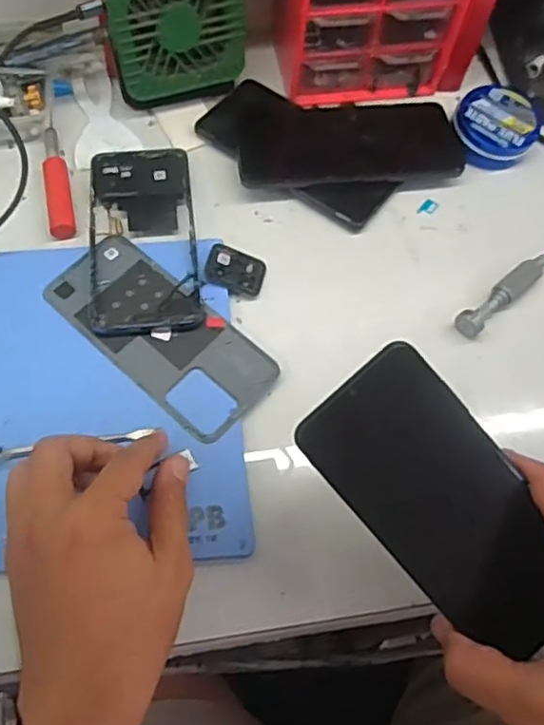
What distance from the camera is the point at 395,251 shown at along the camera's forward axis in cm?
47.8

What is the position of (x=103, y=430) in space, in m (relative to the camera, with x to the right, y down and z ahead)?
(-0.106, 0.042, 0.393)

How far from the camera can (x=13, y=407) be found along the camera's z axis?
1.308 feet

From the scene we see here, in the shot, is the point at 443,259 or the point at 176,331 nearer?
the point at 176,331

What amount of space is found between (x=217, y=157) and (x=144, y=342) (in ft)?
0.56

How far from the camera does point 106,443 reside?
363 millimetres

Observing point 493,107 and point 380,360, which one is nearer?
point 380,360

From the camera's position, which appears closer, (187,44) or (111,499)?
(111,499)

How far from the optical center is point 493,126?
50.5 centimetres

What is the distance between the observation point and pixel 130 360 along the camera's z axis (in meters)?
0.41

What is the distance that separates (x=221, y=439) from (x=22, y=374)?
138 millimetres

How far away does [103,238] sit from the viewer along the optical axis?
1.485 ft

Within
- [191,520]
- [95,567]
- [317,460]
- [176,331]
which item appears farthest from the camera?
[176,331]

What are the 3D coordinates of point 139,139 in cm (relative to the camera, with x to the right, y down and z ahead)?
(-10.7, -17.9, 50.4)

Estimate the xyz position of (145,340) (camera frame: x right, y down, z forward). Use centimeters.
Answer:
(-8.5, -1.5, 42.1)

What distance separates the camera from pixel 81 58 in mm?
535

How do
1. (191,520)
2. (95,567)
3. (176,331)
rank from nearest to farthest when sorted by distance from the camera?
(95,567)
(191,520)
(176,331)

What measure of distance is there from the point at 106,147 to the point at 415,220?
0.804ft

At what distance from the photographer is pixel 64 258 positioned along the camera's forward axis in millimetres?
447

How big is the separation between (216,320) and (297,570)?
0.542 ft

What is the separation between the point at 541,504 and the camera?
0.33 m

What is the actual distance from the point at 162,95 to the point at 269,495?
0.32 meters

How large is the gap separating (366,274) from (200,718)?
38.0 cm
